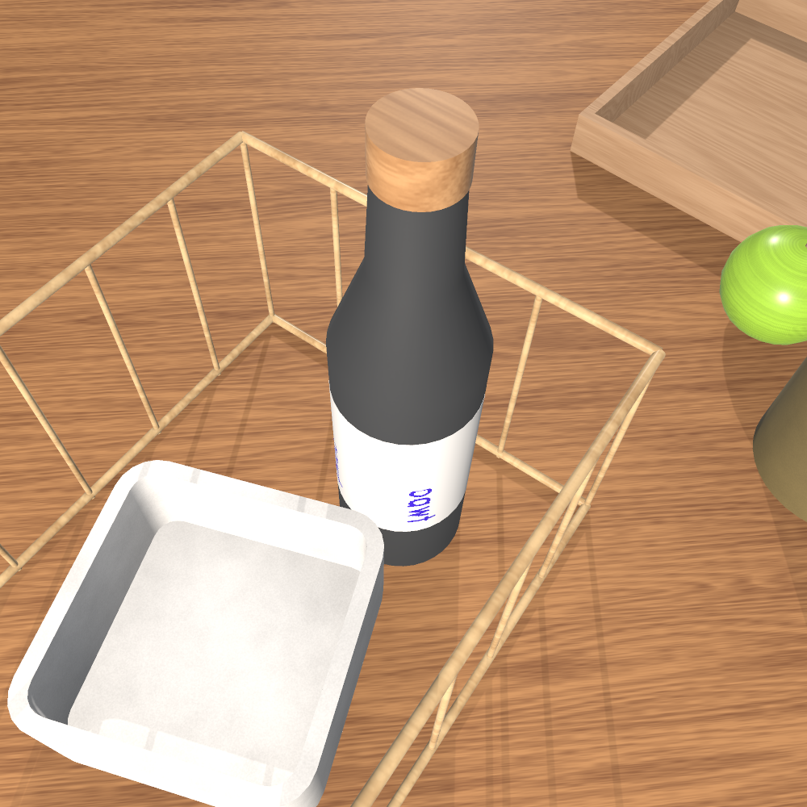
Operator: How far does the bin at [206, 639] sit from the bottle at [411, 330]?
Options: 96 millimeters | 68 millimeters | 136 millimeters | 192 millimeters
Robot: 192 millimeters
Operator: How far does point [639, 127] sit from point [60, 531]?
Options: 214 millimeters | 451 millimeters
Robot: 451 millimeters
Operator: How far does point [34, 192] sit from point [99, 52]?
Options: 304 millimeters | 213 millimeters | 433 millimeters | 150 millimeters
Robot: 150 millimeters
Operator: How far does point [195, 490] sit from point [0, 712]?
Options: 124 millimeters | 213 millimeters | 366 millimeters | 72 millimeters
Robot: 124 millimeters
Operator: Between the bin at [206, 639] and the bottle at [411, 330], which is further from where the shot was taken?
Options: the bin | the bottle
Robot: the bin
